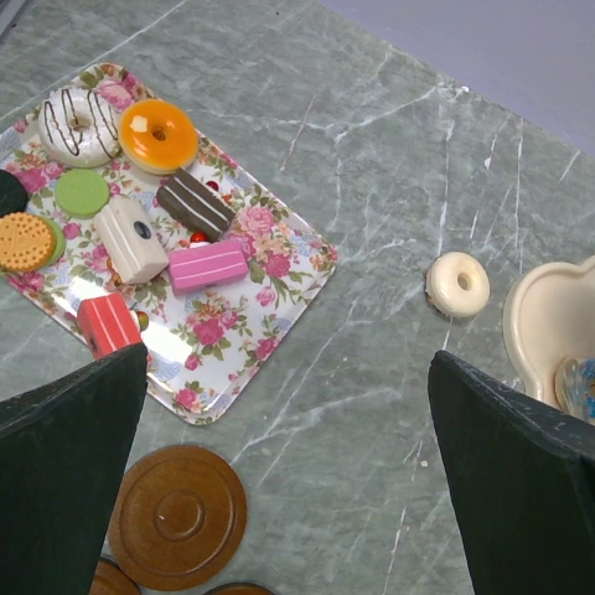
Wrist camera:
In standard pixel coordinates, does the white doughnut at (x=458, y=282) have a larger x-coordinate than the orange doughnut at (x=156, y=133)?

yes

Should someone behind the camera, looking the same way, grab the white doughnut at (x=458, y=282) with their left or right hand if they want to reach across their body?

left

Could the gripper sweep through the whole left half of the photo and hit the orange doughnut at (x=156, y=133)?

yes

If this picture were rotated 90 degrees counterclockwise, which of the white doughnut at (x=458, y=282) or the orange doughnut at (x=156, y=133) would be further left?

the orange doughnut

